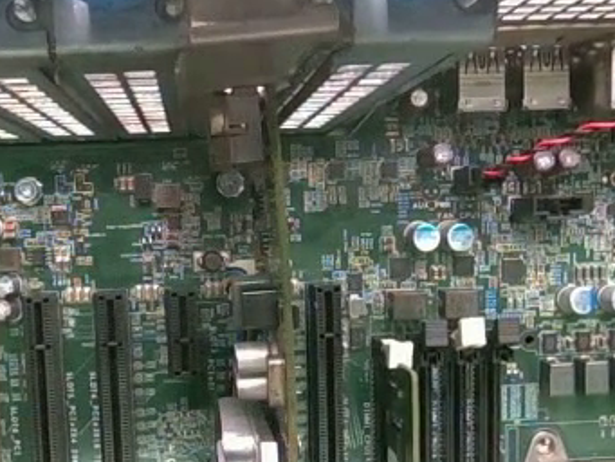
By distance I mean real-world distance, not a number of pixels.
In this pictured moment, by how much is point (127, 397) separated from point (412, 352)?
0.083 metres

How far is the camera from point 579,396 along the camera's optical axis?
22.5 centimetres

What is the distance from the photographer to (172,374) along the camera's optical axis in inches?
7.85

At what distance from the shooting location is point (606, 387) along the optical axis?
0.220m

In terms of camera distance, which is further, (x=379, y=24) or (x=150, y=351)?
(x=150, y=351)

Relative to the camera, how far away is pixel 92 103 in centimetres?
13.7

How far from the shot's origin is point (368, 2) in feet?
0.335

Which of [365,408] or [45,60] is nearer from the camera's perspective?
[45,60]

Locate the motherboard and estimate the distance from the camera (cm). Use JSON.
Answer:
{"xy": [125, 221], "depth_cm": 20.3}

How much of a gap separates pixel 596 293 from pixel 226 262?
11.0cm

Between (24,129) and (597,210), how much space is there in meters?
0.166

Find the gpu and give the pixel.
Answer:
(273,369)

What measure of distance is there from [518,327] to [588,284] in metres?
0.036

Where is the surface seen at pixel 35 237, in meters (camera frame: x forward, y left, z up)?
(0.199, 0.079, -0.002)

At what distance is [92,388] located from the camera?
20.1cm

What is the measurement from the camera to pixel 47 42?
0.096 metres

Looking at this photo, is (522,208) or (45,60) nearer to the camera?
(45,60)

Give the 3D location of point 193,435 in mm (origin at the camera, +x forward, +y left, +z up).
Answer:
(206, 34, -61)

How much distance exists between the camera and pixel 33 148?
19.8 cm
